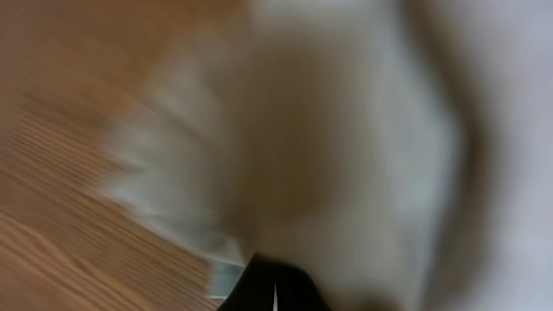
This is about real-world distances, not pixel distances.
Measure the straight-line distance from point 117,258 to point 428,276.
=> My estimate is 236 mm.
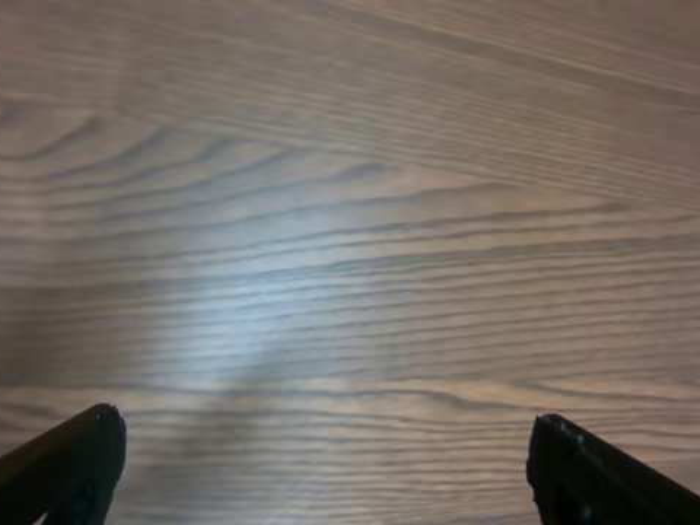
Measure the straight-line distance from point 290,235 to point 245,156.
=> My estimate is 46 mm.
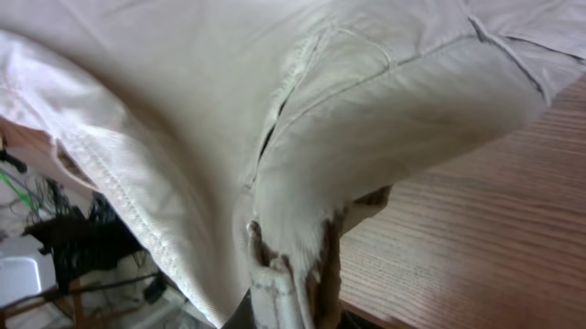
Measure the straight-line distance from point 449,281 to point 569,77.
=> My estimate is 217 mm.
